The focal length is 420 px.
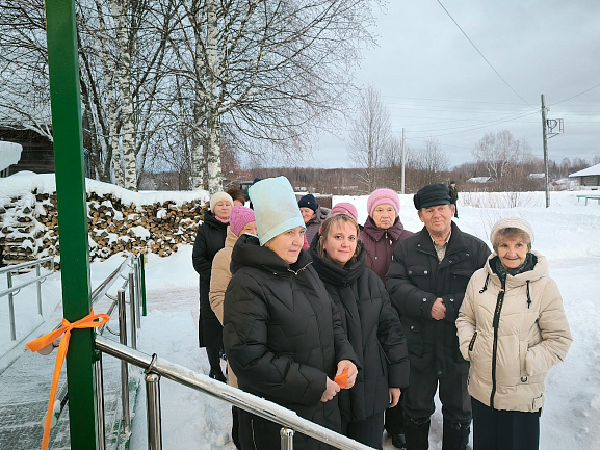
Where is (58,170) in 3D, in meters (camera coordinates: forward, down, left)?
(1.20, -0.15, 0.66)

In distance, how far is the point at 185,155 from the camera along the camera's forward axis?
13.9 metres

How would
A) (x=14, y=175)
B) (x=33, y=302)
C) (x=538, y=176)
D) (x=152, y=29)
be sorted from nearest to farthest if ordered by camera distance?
(x=33, y=302)
(x=14, y=175)
(x=152, y=29)
(x=538, y=176)

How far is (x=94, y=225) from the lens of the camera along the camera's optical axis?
30.6 feet

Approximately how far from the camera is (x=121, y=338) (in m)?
2.75

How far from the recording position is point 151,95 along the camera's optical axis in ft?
35.1

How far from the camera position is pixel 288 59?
29.9ft

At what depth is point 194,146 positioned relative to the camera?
1002 centimetres

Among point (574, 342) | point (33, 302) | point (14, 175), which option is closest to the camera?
point (574, 342)

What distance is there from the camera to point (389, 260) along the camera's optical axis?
3.10 metres

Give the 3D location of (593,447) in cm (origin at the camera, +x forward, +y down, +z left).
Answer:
(252, 138, -182)

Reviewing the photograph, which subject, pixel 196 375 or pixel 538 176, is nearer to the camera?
pixel 196 375

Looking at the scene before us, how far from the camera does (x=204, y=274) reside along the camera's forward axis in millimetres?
4009

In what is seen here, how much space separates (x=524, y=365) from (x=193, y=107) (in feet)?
29.6

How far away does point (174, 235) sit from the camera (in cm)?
1036

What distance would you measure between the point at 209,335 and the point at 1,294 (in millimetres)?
1576

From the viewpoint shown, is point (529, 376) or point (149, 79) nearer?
point (529, 376)

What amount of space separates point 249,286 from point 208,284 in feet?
7.78

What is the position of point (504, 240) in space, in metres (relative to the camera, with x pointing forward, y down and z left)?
(2.19, 0.08, -1.09)

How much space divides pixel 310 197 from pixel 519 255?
6.82 feet

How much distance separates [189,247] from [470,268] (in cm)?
858

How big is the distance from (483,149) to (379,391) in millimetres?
44315
